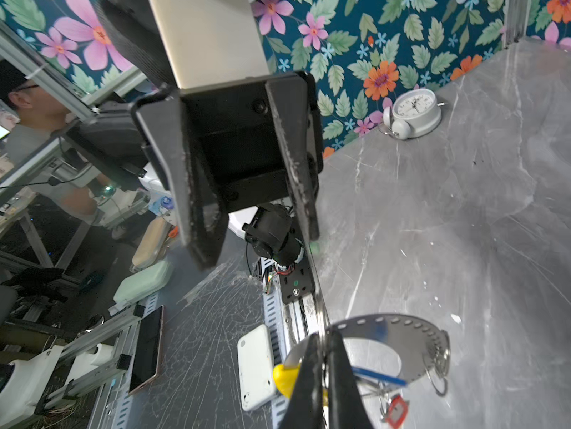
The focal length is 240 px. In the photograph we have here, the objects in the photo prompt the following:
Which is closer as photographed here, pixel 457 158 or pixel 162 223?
pixel 457 158

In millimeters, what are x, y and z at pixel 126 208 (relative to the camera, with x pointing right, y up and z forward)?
(-684, 28, 1189)

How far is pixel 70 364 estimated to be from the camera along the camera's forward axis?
79.4 centimetres

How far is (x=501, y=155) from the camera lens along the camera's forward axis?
15.87 inches

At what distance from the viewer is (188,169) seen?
98mm

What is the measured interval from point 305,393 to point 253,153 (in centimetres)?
11.4

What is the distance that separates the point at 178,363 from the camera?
0.567 m

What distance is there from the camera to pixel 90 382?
67.1 cm

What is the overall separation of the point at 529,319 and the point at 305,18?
26.43 inches

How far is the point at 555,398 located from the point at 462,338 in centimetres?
9.9

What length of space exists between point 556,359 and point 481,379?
3.42 inches

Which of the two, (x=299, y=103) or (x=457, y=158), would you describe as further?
(x=457, y=158)

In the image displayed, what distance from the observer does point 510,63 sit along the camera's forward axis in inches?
20.00

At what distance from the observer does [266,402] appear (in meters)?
0.403

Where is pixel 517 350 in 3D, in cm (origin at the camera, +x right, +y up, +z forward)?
(29.3, -16.3, 26.6)

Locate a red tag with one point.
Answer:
(395, 410)

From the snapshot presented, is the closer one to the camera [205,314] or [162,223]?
[205,314]

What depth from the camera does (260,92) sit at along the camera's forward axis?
0.124 m

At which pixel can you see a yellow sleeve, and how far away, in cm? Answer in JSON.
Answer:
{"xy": [285, 379], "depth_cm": 7.0}

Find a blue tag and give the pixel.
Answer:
[376, 374]
